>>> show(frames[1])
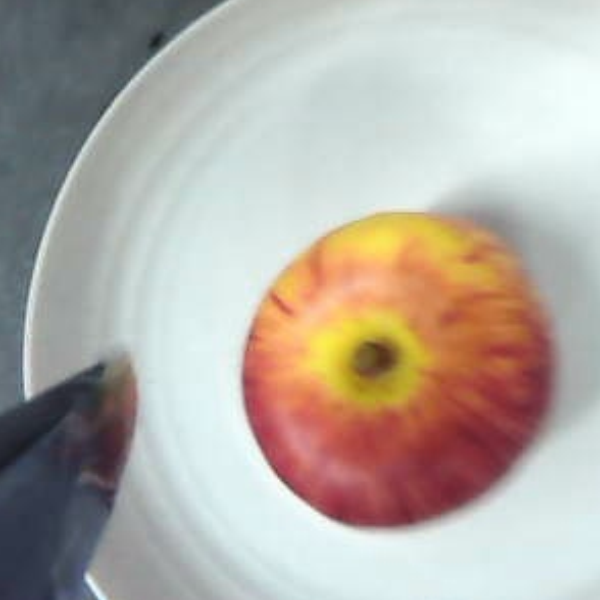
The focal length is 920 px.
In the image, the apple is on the right.
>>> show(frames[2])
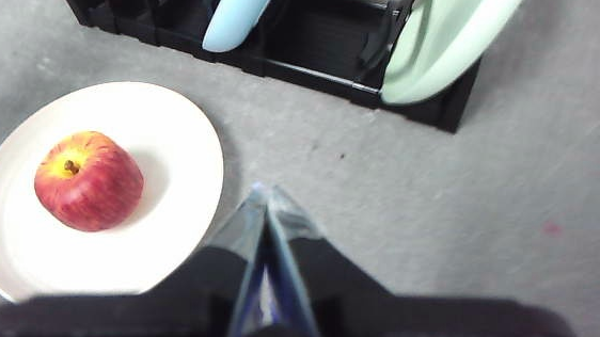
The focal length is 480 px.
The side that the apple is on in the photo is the left.
